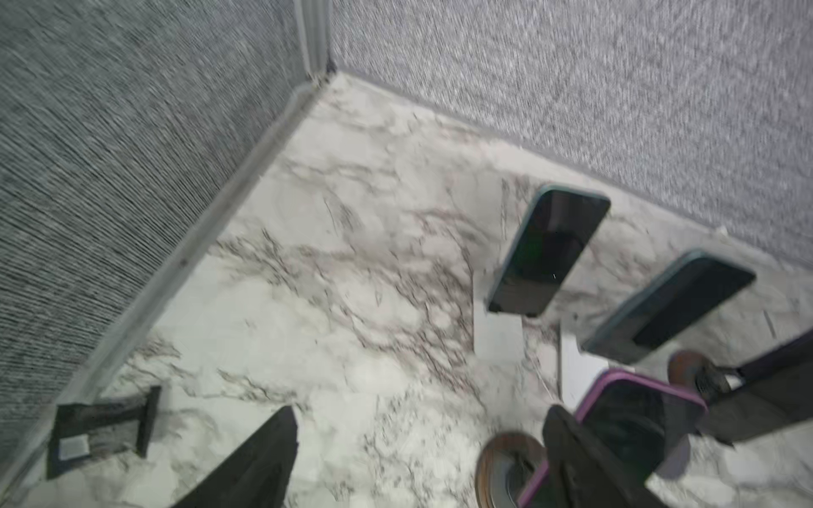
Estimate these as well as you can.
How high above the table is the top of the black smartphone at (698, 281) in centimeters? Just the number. 17.2
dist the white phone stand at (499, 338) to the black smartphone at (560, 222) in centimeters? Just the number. 16.0
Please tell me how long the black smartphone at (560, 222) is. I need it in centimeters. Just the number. 14.0
